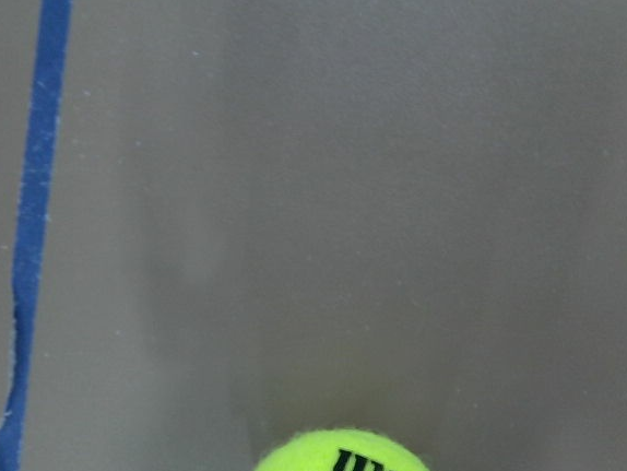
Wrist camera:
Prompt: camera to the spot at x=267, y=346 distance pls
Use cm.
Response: Approximately 17.0 centimeters

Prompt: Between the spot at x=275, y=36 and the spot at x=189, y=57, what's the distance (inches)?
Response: Approximately 1.1 inches

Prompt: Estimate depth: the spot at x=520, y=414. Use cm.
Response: Approximately 17.0 centimeters

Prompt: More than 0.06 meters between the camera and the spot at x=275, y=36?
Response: Yes

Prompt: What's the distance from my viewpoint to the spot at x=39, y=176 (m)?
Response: Approximately 0.165 meters

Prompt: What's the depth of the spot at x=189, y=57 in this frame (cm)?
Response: Approximately 15.9 centimeters

